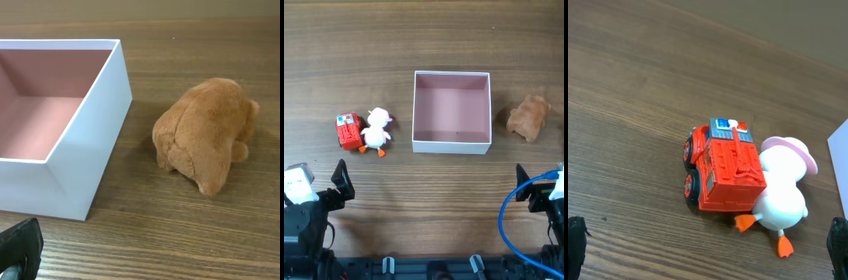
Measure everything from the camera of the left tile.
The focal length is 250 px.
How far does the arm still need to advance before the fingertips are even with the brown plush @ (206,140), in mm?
Around 128 mm to go.

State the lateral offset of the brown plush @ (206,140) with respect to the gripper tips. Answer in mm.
My estimate is 32 mm right.

